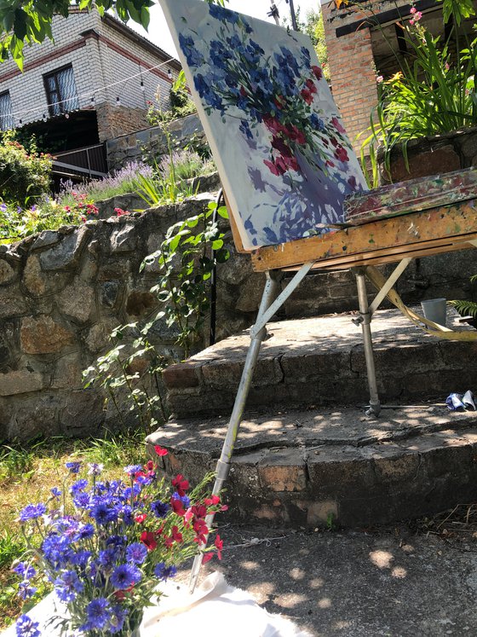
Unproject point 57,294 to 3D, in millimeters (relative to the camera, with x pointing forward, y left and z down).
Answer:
(3654, 1243, -164)

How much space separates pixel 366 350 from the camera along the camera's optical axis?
1.89 m

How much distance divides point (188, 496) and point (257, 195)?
800 mm

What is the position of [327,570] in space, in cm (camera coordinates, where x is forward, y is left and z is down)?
(148, -25, 70)

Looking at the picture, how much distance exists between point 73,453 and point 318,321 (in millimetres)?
1644

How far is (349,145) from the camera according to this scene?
194 centimetres

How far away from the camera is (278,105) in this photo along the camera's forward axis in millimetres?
1723

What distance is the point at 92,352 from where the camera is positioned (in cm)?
363

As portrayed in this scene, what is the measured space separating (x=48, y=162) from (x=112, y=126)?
5304 millimetres

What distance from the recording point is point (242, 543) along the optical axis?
5.58ft

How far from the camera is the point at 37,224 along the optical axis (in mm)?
4242

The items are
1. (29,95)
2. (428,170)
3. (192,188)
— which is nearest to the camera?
(428,170)

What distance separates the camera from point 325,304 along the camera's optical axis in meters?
3.40

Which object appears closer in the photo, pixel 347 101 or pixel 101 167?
pixel 347 101

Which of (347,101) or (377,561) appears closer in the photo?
(377,561)

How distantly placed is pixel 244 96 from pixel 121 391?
2396 millimetres

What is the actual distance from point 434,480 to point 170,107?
48.1 ft

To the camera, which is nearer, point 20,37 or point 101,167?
point 20,37

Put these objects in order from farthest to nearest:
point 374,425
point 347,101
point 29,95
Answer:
point 29,95
point 347,101
point 374,425

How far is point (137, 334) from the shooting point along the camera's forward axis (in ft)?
11.6

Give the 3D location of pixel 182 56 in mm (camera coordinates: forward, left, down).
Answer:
(1454, 153, -715)

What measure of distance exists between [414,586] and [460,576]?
0.41 ft

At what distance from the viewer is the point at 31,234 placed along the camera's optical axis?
13.7 ft
